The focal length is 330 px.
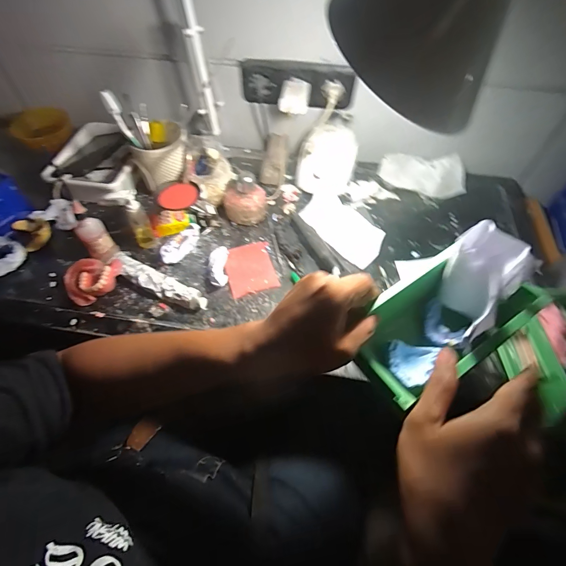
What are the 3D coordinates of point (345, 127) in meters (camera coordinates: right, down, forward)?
(0.123, -0.307, 0.662)

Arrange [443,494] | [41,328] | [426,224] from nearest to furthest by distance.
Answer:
1. [443,494]
2. [41,328]
3. [426,224]

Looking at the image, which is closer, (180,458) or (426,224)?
(180,458)

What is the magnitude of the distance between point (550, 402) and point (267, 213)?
0.490 m

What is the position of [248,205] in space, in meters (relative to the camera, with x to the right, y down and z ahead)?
(-0.060, -0.135, 0.581)

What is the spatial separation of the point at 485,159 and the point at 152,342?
0.861 m

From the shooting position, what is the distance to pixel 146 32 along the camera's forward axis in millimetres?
622

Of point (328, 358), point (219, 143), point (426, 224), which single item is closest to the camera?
point (328, 358)

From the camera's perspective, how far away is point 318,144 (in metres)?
0.637

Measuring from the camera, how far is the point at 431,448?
0.234m

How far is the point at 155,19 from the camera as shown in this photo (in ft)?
2.129

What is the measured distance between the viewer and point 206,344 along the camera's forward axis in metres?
0.333

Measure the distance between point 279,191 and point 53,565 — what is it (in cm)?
59.2

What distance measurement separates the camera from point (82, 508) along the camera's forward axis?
29.1 cm

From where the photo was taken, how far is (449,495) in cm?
21.4

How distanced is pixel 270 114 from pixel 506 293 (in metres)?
0.590

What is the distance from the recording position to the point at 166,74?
668 mm

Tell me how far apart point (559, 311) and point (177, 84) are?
77.2cm

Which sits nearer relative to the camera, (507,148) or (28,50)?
(28,50)

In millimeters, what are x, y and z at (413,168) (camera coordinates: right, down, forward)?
(264, -232, 675)

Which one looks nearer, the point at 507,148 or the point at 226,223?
the point at 226,223

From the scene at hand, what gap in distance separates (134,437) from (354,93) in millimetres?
721

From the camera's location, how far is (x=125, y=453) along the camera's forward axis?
50.3cm
